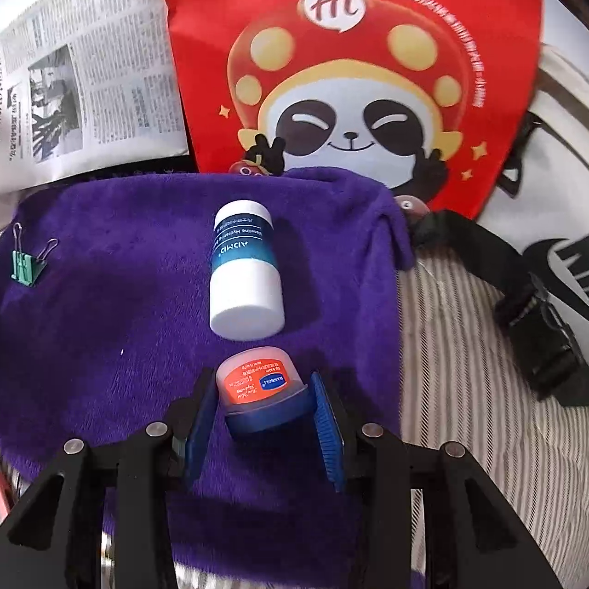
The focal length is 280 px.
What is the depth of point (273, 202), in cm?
17.7
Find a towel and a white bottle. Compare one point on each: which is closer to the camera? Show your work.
Towel: at (88, 353), depth ≈ 14.8 cm
White bottle: at (247, 309), depth ≈ 12.3 cm
Compare the depths: 12.3 < 14.8
Closer to the camera: white bottle
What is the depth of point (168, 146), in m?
0.18
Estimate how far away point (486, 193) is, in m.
0.15
